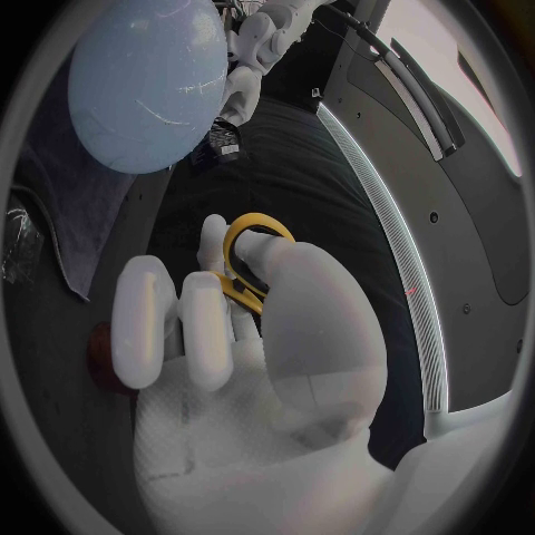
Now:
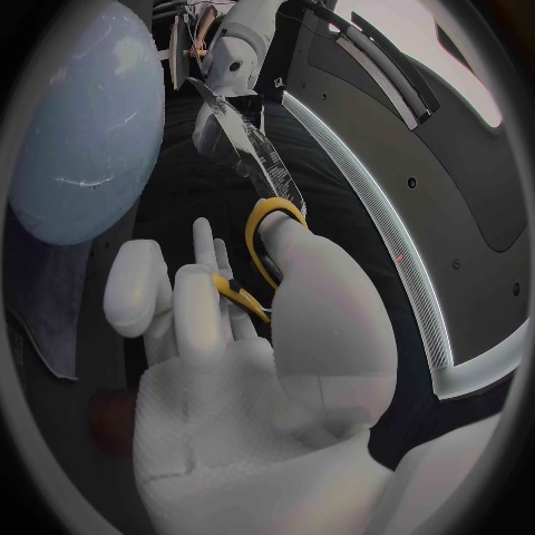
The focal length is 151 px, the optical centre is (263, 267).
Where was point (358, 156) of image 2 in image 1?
[384, 180]
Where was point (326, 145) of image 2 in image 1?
[354, 163]
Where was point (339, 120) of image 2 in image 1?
[370, 141]
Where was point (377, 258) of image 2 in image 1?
[389, 284]
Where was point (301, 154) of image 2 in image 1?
[329, 166]
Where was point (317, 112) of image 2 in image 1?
[349, 128]
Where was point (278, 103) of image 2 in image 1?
[312, 112]
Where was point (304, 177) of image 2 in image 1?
[329, 189]
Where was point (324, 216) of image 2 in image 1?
[340, 231]
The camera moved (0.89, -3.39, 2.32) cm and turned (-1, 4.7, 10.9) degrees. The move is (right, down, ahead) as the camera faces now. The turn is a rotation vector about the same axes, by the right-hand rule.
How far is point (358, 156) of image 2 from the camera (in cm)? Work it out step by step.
Same point in image 1: (384, 180)
Lens distortion: too large to triangulate
Depth by eye: about 123.9 cm
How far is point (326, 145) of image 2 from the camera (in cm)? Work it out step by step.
Same point in image 1: (354, 163)
Lens distortion: too large to triangulate
Depth by eye: about 158.4 cm
